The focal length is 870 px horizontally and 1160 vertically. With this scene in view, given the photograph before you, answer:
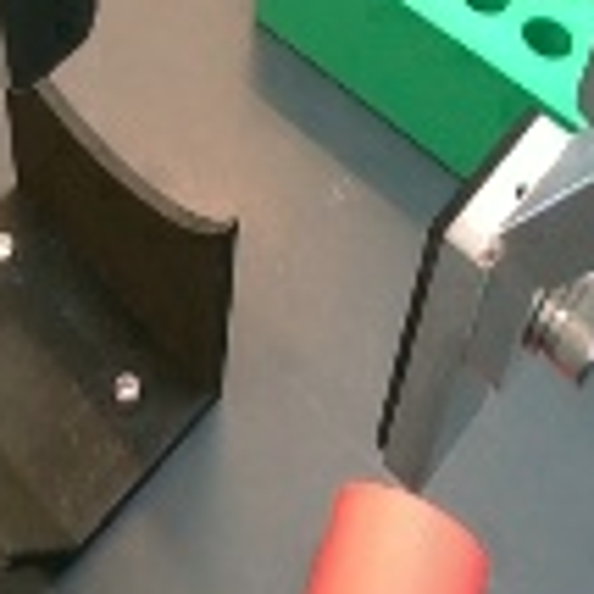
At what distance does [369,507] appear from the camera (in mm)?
286

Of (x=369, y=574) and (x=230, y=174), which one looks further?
(x=230, y=174)

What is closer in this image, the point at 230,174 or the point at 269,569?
the point at 269,569

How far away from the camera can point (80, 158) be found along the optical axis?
32.6 centimetres

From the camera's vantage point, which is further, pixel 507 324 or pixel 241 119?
pixel 241 119

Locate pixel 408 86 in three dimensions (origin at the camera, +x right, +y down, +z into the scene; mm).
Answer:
(49, -72, 415)

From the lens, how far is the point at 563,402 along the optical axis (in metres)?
0.364

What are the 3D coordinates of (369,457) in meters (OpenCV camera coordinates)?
(0.027, 0.047, 0.338)

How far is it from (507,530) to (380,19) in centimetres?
18.2

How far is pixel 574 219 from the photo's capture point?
0.357 ft

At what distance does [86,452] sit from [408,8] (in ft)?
0.669

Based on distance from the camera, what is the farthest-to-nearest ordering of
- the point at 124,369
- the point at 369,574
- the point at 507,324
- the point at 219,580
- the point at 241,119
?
the point at 241,119 > the point at 124,369 > the point at 219,580 > the point at 369,574 > the point at 507,324

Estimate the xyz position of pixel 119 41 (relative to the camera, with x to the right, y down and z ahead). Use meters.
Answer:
(-0.090, -0.097, 0.438)

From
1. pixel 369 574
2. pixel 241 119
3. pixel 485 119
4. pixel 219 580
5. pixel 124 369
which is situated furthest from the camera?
pixel 241 119

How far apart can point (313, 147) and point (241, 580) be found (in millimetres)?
173

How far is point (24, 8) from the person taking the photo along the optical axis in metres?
0.164

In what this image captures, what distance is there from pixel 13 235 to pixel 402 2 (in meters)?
0.186

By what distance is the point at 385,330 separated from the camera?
37.1 centimetres

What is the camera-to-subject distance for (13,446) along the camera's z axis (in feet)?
1.019

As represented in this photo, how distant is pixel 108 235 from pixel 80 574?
0.327ft

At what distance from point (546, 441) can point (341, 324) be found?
8.7 cm

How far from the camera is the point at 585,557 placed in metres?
0.331

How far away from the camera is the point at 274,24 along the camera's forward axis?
0.450m
